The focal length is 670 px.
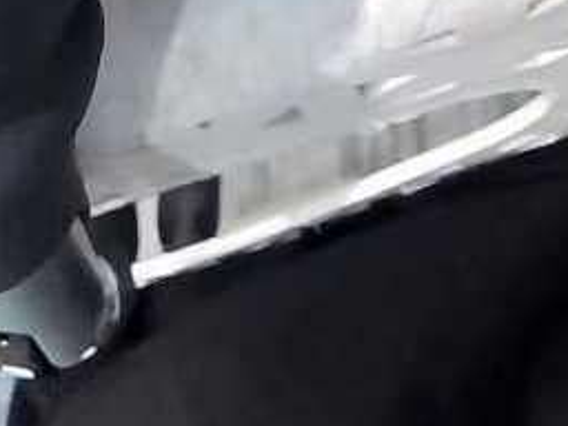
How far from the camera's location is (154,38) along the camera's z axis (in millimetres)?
79

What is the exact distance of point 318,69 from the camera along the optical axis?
79mm

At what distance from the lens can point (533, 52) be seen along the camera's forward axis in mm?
95

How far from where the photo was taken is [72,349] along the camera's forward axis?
3.65 inches

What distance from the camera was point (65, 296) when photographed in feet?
0.278

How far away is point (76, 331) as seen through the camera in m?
0.092

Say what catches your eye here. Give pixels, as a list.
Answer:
- black cloth (493, 416)

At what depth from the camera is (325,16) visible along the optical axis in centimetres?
7.5
